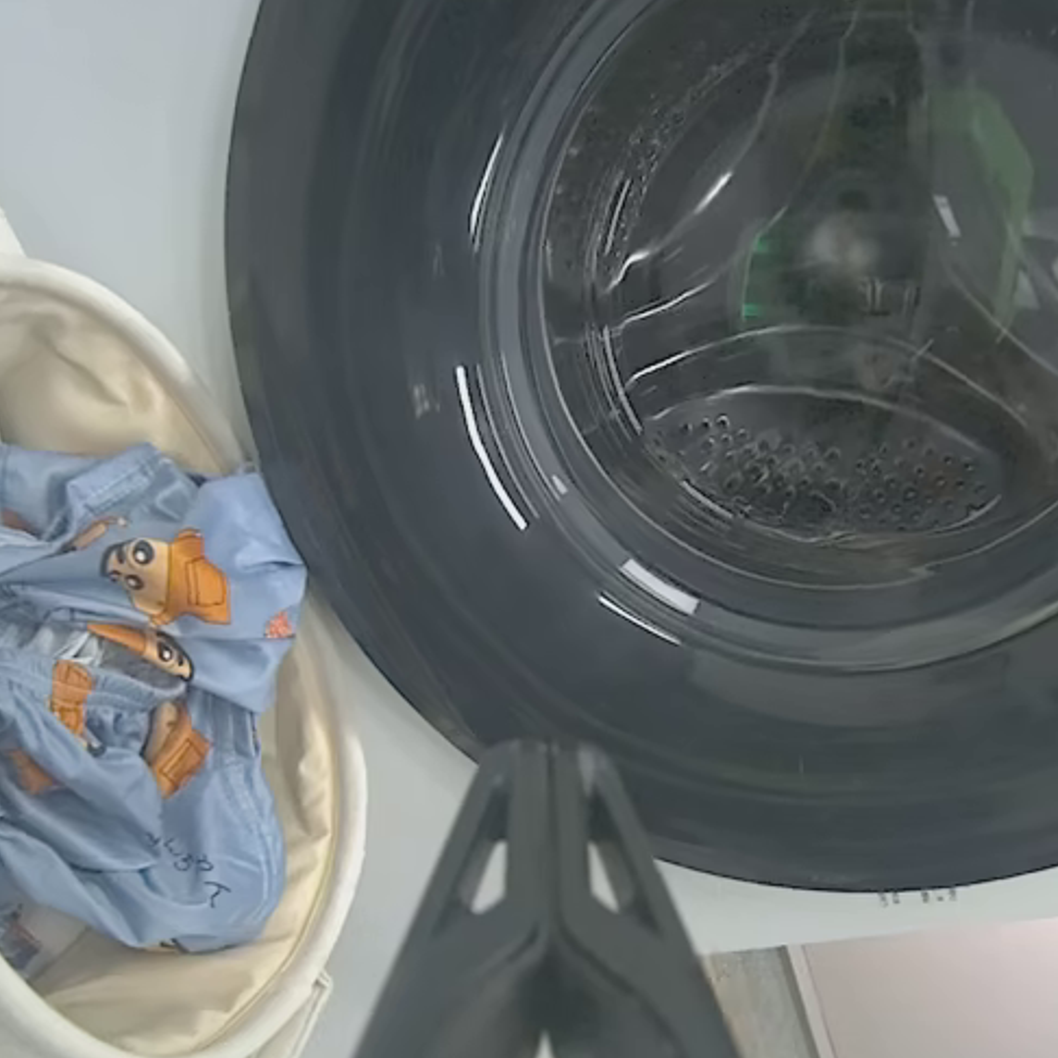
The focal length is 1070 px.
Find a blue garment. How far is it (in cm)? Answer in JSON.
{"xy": [85, 580], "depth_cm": 36.9}
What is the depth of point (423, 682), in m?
0.482
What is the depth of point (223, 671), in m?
0.414
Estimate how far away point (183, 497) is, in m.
0.428
